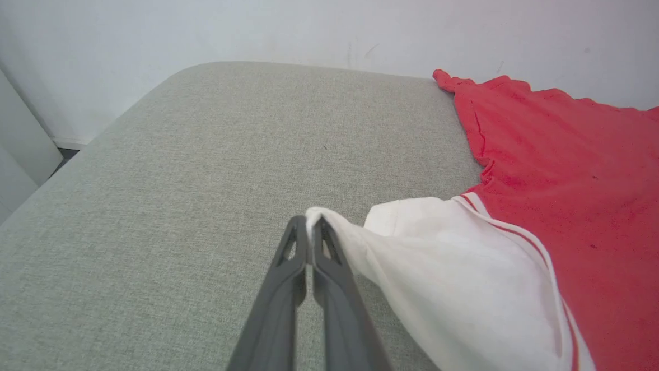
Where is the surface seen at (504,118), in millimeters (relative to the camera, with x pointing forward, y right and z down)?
(266, 169, -64)

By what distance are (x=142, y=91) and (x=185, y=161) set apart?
0.506 metres

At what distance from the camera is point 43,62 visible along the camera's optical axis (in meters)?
0.553

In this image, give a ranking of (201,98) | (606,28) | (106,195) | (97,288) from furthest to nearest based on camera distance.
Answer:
(606,28)
(201,98)
(106,195)
(97,288)

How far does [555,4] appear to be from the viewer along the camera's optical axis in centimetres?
41.3

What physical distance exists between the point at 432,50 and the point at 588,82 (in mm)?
293

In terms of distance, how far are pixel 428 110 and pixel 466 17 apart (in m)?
0.260

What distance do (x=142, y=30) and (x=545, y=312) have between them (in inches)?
27.14

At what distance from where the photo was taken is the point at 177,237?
179 mm

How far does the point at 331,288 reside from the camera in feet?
0.234

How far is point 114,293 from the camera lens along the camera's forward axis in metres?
0.154

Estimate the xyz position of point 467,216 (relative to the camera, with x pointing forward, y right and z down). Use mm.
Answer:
(169, 84, 19)

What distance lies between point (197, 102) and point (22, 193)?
698mm

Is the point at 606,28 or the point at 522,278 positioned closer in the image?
the point at 522,278

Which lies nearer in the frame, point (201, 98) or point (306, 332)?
point (306, 332)

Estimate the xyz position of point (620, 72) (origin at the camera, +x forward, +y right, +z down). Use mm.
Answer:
(469, 514, -200)

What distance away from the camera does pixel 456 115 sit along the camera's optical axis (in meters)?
0.299

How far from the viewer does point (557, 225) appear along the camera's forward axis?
178mm

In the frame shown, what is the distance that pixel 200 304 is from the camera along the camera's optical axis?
15.2cm

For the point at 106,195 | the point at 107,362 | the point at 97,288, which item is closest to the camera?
the point at 107,362

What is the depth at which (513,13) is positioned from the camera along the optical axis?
0.428m

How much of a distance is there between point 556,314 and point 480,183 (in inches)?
3.66
